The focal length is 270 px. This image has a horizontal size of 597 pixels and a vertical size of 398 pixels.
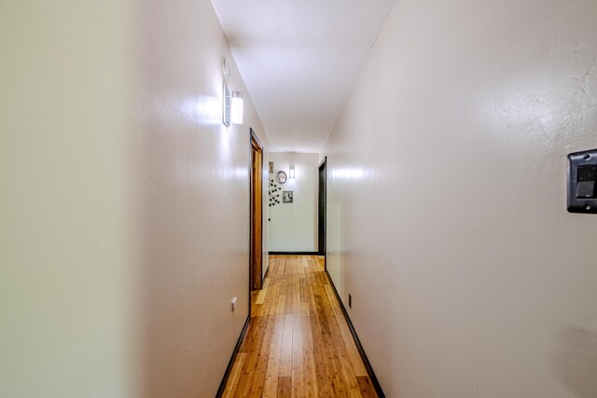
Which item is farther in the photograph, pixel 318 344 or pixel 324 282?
pixel 324 282

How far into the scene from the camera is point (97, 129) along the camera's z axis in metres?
0.68

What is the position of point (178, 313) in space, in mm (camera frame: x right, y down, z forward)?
(-518, 496, 1175)

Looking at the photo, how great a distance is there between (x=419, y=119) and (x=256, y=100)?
240cm

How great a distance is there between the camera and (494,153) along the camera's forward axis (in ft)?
2.53

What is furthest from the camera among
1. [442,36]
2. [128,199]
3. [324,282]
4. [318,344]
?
[324,282]

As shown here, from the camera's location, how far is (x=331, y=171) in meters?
4.43

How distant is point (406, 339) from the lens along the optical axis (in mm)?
1400

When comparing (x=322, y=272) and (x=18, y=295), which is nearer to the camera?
(x=18, y=295)

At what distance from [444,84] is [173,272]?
1319 mm

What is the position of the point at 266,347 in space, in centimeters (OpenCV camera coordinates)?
(-29, 133, 244)

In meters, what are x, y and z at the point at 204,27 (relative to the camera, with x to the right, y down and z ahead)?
(-0.52, -0.95, 1.51)

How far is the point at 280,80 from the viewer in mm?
2715

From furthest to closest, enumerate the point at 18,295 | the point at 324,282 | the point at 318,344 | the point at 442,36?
the point at 324,282 > the point at 318,344 > the point at 442,36 > the point at 18,295

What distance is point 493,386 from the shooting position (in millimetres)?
771

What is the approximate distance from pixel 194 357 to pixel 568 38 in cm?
174

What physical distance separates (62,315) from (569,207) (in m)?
1.10

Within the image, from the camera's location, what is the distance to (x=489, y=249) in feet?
2.60

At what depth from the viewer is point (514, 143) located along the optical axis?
0.70 meters

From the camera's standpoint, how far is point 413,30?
1.33 meters

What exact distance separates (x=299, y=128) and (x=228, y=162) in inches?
105

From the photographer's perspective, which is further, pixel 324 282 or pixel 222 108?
pixel 324 282

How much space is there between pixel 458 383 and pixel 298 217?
5.77 metres
